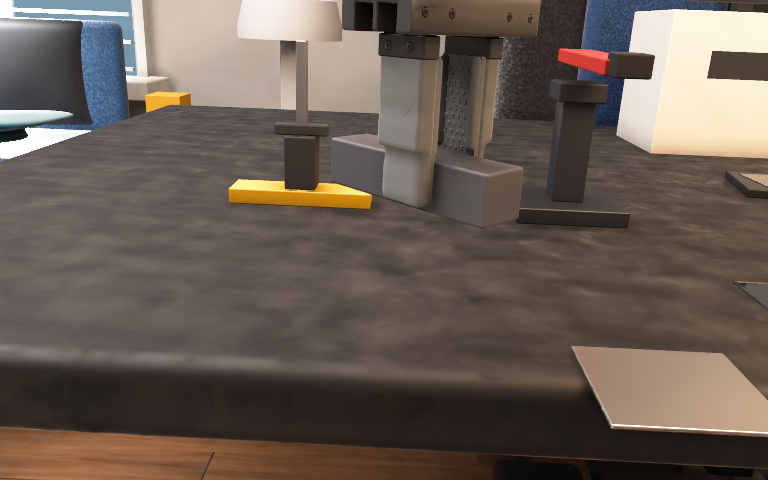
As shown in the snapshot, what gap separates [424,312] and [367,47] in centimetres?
248.8

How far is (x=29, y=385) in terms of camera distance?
39.9cm

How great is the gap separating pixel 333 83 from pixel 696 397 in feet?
8.628

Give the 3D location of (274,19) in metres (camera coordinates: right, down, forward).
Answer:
(-0.331, -0.666, 1.951)

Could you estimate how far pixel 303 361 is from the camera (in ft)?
1.313

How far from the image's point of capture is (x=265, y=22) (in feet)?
6.423

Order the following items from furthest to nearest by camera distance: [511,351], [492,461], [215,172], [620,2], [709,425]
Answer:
[492,461], [620,2], [215,172], [511,351], [709,425]

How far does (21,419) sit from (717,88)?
111.6 centimetres

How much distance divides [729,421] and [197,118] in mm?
1187

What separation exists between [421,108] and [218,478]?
134.1 cm

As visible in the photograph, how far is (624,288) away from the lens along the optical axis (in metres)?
0.533

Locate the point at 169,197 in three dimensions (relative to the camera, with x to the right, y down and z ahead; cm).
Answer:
(-24.7, -4.9, 74.5)

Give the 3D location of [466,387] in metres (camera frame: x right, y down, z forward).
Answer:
(0.050, 0.089, 0.391)

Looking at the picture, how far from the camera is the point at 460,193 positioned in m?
0.320

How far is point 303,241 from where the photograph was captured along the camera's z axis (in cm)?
61.5

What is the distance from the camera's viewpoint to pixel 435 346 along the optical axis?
424mm

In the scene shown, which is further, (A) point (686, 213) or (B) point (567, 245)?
(A) point (686, 213)

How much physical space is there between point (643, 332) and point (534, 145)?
0.763 meters

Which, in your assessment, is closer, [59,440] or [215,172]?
[215,172]

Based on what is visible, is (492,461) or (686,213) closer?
(686,213)

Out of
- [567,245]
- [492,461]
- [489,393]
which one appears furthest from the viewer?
[492,461]

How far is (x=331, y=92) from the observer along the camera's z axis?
9.390ft

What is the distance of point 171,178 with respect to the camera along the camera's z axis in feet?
2.731
